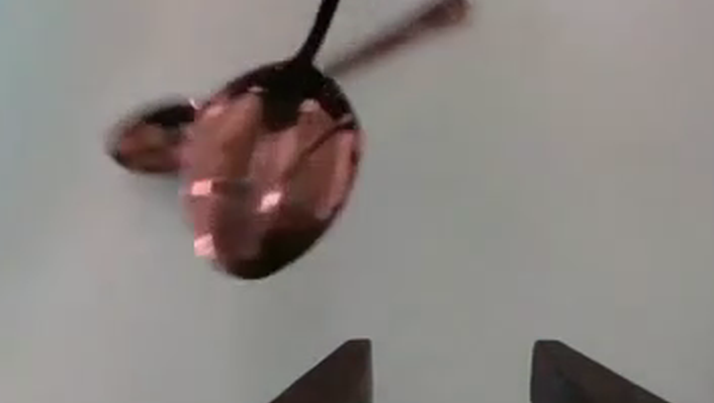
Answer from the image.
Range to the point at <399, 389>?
around 23.4 centimetres
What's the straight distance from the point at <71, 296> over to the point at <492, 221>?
around 17.2 centimetres
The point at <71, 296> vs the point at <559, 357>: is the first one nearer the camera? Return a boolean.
false
